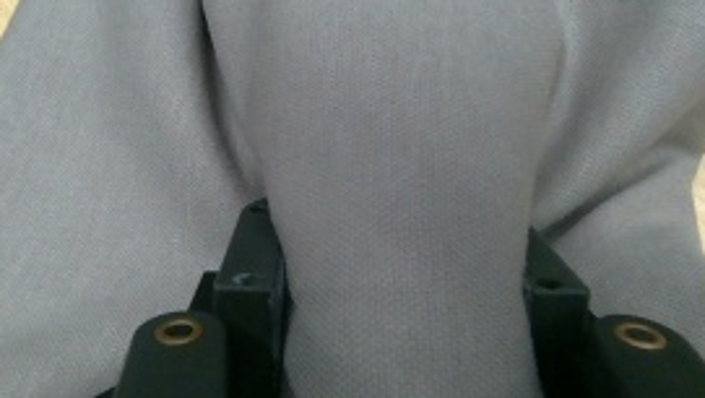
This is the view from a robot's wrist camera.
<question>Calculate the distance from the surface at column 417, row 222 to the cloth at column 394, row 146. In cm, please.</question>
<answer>1.1 cm.</answer>
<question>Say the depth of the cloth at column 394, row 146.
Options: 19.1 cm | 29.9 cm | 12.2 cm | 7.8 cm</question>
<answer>7.8 cm</answer>
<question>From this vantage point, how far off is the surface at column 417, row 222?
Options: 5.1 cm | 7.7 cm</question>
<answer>7.7 cm</answer>
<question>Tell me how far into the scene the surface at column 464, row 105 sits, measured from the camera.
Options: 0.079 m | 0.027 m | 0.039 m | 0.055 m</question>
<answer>0.079 m</answer>
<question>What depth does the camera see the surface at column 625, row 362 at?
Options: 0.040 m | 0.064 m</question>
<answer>0.064 m</answer>
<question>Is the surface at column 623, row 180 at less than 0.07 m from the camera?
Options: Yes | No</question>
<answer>No</answer>
